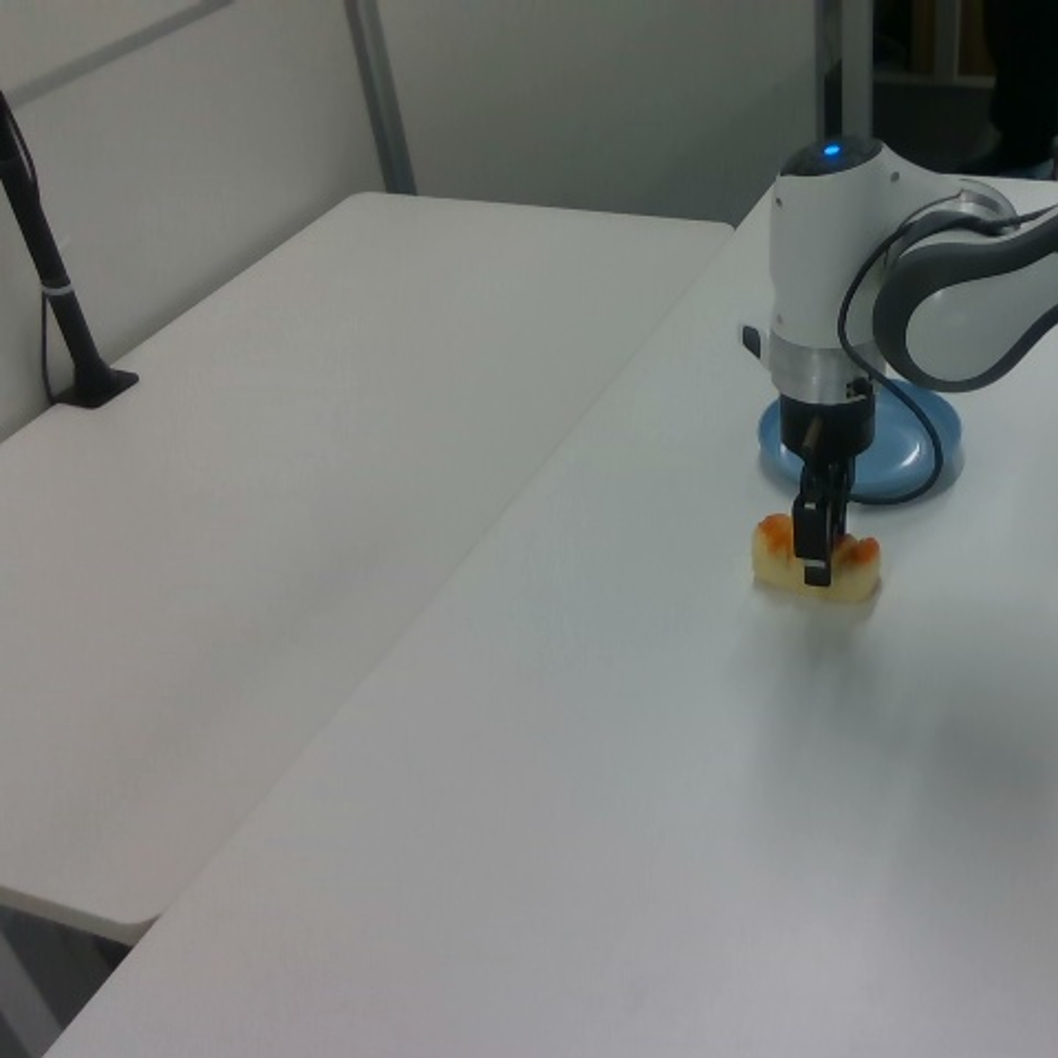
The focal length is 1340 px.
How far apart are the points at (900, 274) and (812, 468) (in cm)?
21.1
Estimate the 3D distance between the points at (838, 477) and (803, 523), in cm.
5.3
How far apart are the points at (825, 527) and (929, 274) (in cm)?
24.6
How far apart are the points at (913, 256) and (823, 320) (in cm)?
10.2
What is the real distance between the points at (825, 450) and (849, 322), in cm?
10.9
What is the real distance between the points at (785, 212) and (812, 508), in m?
0.224
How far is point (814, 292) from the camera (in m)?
0.932
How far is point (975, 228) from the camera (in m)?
0.874
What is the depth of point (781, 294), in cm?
95.8
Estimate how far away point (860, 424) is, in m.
1.010
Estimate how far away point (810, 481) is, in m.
1.034
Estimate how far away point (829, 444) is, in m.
1.012
